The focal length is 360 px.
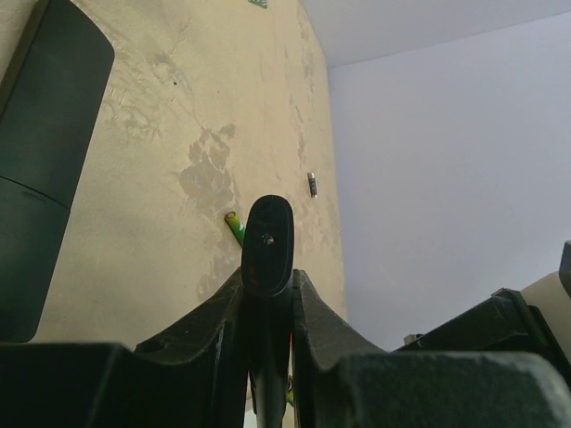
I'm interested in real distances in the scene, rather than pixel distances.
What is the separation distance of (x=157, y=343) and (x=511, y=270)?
838 millimetres

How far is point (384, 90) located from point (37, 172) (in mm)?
870

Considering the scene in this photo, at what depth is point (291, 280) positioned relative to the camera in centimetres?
10.2

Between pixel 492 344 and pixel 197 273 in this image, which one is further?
pixel 197 273

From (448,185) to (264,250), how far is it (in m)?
0.801

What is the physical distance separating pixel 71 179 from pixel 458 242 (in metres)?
0.788

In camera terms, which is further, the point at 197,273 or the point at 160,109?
the point at 197,273

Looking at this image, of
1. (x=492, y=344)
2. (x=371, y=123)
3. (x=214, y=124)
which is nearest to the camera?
(x=492, y=344)

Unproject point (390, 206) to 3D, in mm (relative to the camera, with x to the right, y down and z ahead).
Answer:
(246, -17, 843)

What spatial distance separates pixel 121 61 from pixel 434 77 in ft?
2.683

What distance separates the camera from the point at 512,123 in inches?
30.76

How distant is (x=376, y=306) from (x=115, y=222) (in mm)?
727

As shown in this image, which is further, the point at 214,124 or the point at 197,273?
the point at 214,124

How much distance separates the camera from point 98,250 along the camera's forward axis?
0.607 ft

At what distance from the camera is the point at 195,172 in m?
0.279

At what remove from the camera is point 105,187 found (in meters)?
0.194

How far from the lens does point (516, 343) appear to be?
0.171 meters

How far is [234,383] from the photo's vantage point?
0.341 ft

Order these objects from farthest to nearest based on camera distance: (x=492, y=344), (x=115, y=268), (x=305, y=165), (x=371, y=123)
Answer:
(x=371, y=123) > (x=305, y=165) > (x=115, y=268) > (x=492, y=344)

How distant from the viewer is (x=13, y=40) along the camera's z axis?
0.508 ft

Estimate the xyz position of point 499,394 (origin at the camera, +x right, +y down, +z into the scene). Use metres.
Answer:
(0.019, 0.016, 0.031)

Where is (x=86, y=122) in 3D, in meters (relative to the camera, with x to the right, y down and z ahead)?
(-0.094, -0.044, 0.172)

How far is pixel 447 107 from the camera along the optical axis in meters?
0.834
